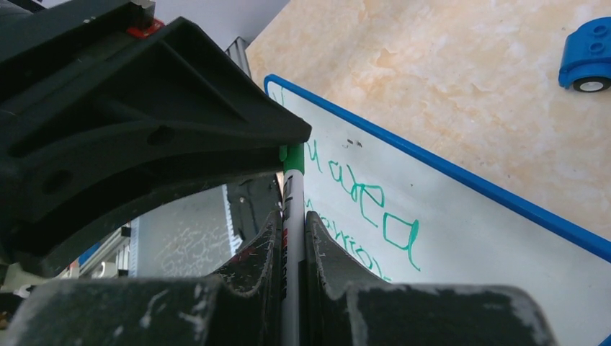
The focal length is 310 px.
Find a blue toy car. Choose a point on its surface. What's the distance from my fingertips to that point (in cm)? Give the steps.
Where the fingertips would meet: at (297, 218), depth: about 14.9 cm
Blue toy car: at (586, 57), depth: about 26.0 cm
Forward = object depth - fingertip depth = 26.0 - 14.9 = 11.1 cm
Right of the fingertips: about 24.2 cm
Down from the fingertips: about -12.0 cm
Distance = sqrt(forward^2 + right^2 + down^2) = sqrt(11.1^2 + 24.2^2 + (-12.0)^2) = 29.2 cm
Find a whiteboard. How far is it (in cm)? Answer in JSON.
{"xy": [431, 226], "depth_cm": 19.4}
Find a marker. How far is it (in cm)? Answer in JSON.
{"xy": [293, 212], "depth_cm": 13.3}
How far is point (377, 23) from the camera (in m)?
0.48
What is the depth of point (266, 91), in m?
0.32
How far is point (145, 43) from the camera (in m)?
0.12
